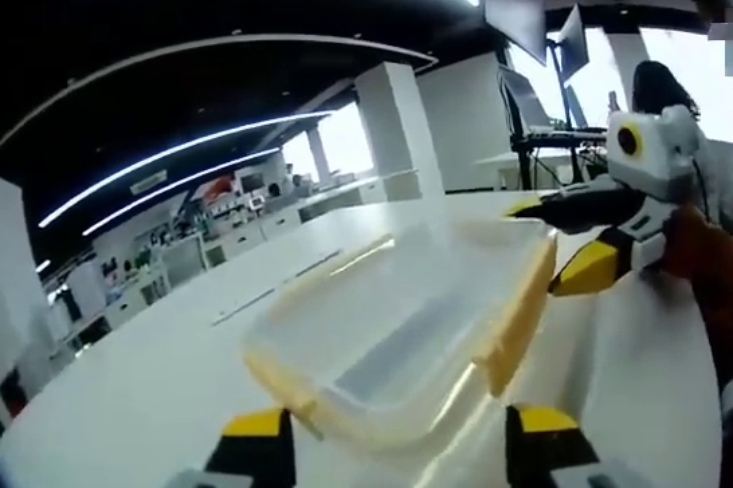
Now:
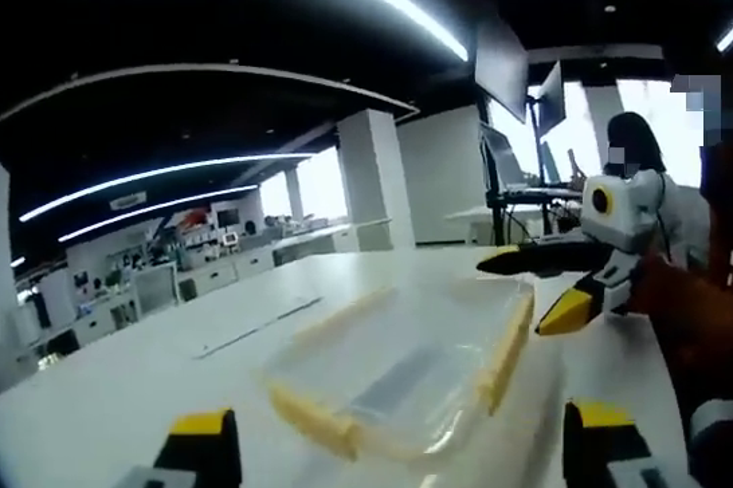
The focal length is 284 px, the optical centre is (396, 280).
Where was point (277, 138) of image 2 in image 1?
[294, 100]
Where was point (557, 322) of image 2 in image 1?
[579, 277]
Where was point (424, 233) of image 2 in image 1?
[453, 181]
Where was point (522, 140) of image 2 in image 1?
[546, 83]
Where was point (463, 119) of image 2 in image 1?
[484, 66]
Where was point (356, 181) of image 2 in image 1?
[379, 134]
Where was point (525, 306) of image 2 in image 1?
[544, 252]
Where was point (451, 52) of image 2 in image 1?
[462, 0]
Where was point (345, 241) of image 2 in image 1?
[373, 193]
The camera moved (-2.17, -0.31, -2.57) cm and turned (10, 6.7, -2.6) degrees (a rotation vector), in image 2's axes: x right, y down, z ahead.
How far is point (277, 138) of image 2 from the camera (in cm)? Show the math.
Match in image 1: (294, 100)
Lens distortion: too large to triangulate
Depth ≈ 453.1 cm
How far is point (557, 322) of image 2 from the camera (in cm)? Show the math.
Match in image 1: (579, 277)
Lens distortion: too large to triangulate
Depth ≈ 17.2 cm
